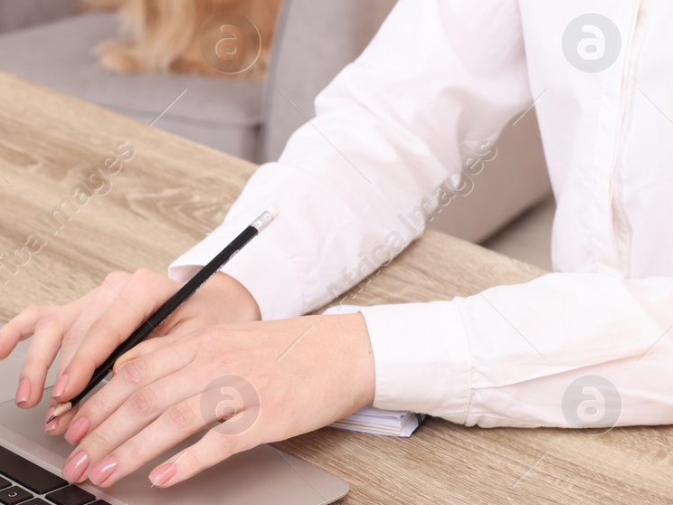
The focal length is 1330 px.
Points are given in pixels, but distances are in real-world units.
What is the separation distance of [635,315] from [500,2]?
407 millimetres

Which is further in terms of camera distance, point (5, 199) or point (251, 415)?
point (5, 199)

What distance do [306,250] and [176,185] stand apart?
0.61 ft

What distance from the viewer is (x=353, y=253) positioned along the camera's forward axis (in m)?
0.95

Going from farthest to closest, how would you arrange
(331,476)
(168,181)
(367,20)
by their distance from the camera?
(367,20)
(168,181)
(331,476)

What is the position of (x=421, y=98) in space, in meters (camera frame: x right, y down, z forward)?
(0.07, -0.13, 1.09)

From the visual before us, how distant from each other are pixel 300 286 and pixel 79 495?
0.26 m

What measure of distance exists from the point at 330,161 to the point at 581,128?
0.21 metres

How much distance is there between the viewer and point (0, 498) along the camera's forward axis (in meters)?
0.69

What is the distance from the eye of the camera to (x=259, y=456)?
738 millimetres

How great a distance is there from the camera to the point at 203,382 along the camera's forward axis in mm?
747

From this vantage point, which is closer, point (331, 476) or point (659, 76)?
point (331, 476)

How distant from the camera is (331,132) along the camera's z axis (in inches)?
41.8

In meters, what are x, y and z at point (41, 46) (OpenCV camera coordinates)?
(-0.52, -0.36, 2.37)

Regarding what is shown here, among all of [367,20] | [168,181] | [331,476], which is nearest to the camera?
[331,476]

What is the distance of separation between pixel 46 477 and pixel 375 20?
53.9 inches

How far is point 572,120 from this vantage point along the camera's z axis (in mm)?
1090

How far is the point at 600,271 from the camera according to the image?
1093mm

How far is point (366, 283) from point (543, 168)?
160cm

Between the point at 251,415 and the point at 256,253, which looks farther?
the point at 256,253

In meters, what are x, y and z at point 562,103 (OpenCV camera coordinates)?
(0.19, -0.12, 1.08)

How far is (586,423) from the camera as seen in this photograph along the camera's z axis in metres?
0.76

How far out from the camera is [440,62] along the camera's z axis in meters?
1.10
